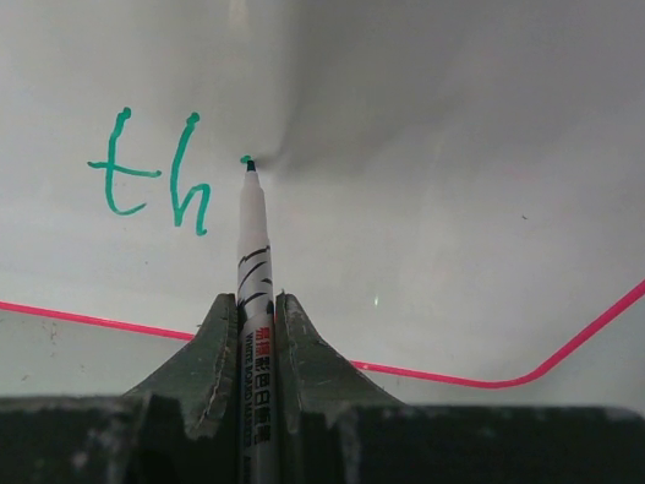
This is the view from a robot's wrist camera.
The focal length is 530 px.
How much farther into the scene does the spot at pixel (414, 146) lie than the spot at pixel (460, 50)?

2.4 cm

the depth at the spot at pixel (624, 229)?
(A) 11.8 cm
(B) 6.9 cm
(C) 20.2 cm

C

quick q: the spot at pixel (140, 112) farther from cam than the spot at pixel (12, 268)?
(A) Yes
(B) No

B

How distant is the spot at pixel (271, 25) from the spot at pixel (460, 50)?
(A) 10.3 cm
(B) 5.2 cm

B

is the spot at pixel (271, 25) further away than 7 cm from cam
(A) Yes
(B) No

A

